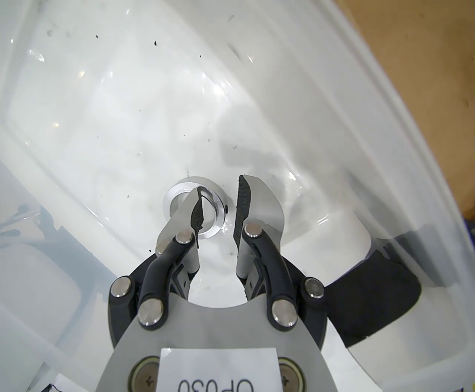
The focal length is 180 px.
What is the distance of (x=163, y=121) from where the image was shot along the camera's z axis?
12.3 centimetres

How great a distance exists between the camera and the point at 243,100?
0.108 metres

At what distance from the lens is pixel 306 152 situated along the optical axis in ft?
0.370

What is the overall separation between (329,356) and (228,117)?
0.271 m

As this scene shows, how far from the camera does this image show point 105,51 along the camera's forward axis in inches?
4.39

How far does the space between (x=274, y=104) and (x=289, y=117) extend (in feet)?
0.037

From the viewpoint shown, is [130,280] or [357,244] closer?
[130,280]

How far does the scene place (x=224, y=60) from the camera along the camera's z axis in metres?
0.101

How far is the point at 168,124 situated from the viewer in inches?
4.86

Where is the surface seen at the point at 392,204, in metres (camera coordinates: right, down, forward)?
(0.110, 0.008, 0.114)

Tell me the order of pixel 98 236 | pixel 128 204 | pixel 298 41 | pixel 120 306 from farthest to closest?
pixel 98 236 → pixel 128 204 → pixel 298 41 → pixel 120 306

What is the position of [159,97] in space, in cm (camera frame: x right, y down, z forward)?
(-4.5, -6.2, 11.7)

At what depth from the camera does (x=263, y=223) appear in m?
0.096

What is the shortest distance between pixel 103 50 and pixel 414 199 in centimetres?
22.5

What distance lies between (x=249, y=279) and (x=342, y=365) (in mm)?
226

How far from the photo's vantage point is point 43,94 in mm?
131

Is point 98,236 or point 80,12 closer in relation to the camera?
point 80,12

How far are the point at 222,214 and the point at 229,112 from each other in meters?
0.072

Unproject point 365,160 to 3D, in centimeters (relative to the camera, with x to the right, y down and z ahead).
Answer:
(8.5, -1.9, 10.8)

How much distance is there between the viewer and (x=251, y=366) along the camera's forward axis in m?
0.047

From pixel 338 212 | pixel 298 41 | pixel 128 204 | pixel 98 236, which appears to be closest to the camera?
pixel 298 41

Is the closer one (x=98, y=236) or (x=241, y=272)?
(x=241, y=272)

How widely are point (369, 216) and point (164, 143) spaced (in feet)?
0.503
